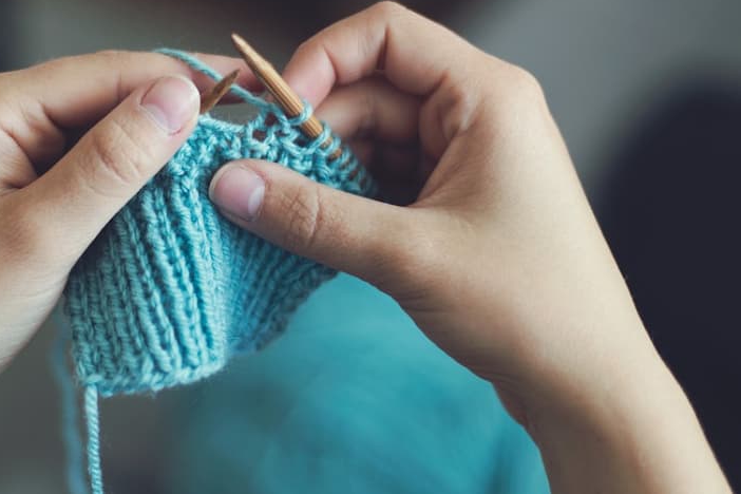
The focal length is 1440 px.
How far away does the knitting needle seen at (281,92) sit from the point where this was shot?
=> Approx. 46.2 cm.
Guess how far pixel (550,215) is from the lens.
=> Approx. 45.2 cm.
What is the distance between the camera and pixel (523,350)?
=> Approx. 44.6 cm.
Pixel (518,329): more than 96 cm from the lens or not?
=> No.
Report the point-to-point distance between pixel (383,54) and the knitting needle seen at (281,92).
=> Approx. 5.6 cm.
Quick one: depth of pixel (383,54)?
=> Approx. 50.1 cm.
